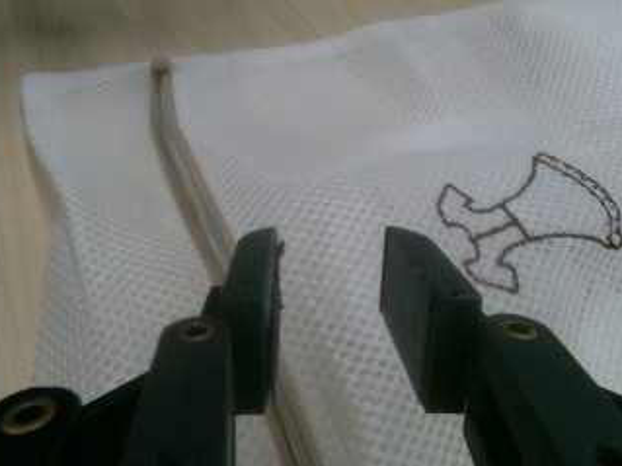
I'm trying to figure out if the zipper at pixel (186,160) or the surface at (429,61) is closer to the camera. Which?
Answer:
The zipper at pixel (186,160)
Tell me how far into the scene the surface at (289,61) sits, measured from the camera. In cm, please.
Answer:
27.2 centimeters
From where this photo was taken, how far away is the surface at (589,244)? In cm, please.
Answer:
19.3 centimeters
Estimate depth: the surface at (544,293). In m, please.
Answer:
0.181 meters
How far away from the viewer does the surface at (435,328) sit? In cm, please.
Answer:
7.5 centimeters
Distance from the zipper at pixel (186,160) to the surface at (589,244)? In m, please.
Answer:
0.193 meters
